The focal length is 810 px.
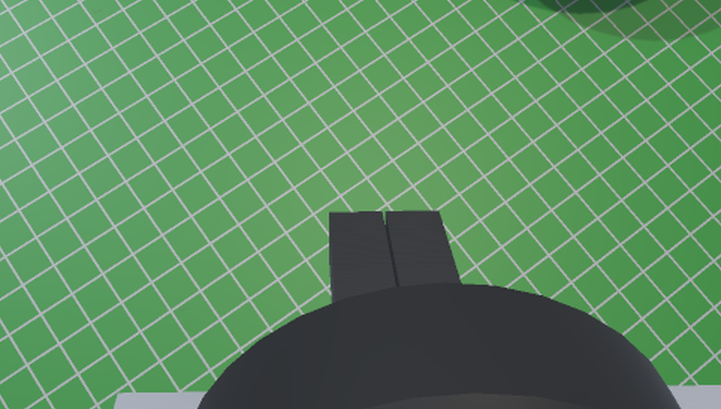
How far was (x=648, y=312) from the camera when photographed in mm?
241

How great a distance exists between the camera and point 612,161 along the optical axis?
0.254 metres

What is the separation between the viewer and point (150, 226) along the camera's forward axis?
22.9cm

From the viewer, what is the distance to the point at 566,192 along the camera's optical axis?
249 mm

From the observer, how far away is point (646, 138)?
0.258m

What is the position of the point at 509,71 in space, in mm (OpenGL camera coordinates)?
(47, 42, -259)

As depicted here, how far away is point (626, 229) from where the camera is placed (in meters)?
0.248

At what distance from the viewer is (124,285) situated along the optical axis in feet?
0.731

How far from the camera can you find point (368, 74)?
0.253 m

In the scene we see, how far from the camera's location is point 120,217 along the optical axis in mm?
228
